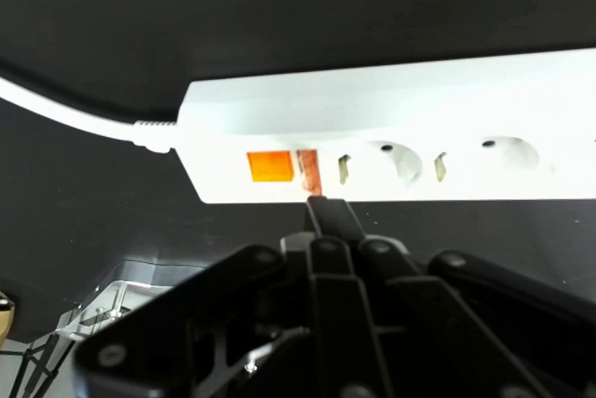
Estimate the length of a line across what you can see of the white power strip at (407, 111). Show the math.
Physical span ≈ 6.1 cm
Endpoints: (407, 64), (409, 199)
Span in the image = √((409 - 407)² + (199 - 64)²) = 135 px
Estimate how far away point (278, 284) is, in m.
0.119
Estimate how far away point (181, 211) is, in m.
0.313
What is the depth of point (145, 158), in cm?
27.1
